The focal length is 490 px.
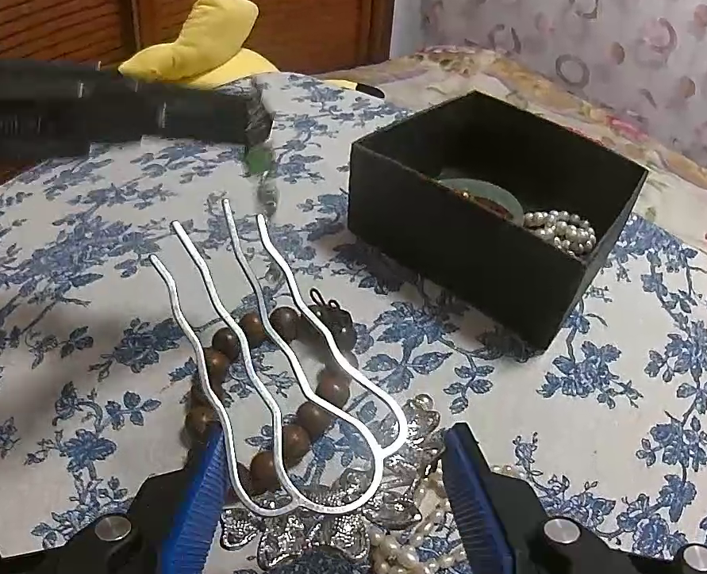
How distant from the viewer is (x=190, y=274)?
0.248 metres

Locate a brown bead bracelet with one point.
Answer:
[277,382]

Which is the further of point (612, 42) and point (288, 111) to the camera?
point (612, 42)

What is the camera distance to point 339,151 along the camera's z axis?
34.8 centimetres

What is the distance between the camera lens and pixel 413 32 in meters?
2.195

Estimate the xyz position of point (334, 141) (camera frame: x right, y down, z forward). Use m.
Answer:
(-0.014, -0.111, 0.361)

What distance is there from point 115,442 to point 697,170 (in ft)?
4.676

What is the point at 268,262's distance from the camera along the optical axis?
10.09 inches

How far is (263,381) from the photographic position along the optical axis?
0.201 m

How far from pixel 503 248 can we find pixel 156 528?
0.176 meters

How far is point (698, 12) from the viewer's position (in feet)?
4.290

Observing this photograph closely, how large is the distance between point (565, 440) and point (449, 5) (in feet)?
7.565

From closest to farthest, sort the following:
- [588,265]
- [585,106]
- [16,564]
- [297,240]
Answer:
[16,564] < [588,265] < [297,240] < [585,106]

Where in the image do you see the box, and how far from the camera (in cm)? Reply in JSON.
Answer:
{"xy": [467, 255], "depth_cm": 22.4}

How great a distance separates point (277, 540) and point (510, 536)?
0.103 meters

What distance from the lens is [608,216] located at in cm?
27.5

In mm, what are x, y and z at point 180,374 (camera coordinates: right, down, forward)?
(-75, 38, 202)

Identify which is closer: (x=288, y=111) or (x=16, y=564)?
(x=16, y=564)

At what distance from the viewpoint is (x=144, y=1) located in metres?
0.746

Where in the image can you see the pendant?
(261, 172)
